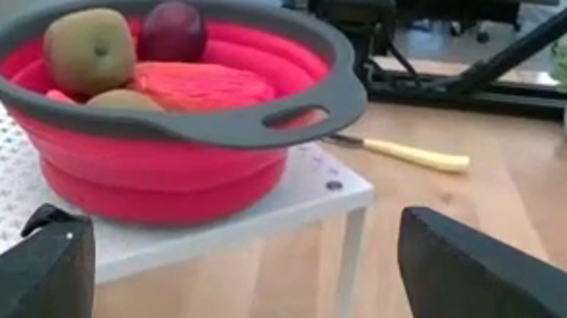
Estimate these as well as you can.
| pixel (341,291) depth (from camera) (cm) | 42.2 |
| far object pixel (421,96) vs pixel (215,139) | pixel (421,96) |
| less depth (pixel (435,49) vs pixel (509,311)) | pixel (509,311) |
